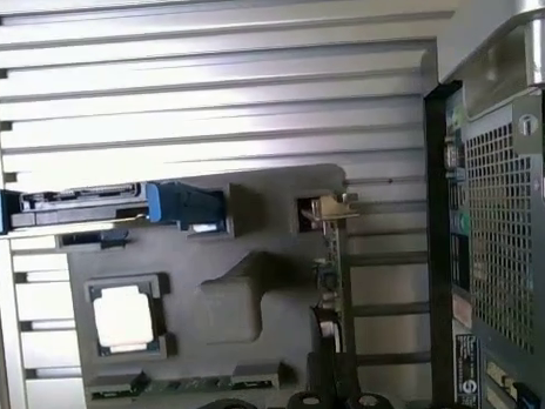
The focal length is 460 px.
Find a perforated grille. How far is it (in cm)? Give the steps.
Location: (497, 171)
Edge pixels: (497, 129), (504, 335)
Size in the image = √((504 - 497)² + (335 - 129)²) = 206 px
Physical size ≈ 11.0 cm
Depth = focal length × physical size / size in the image = 460 × 11.0 / 206 = 24.6 cm
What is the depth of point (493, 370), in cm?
32.6
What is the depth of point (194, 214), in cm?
24.3
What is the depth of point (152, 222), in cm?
20.2
